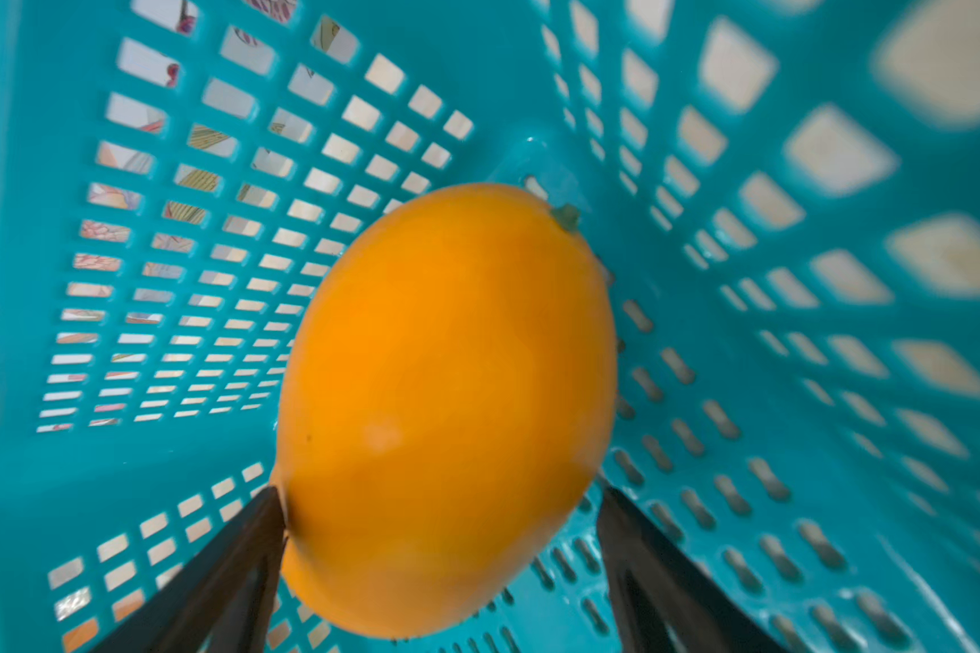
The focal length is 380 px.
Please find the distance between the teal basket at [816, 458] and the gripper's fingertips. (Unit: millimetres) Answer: 85
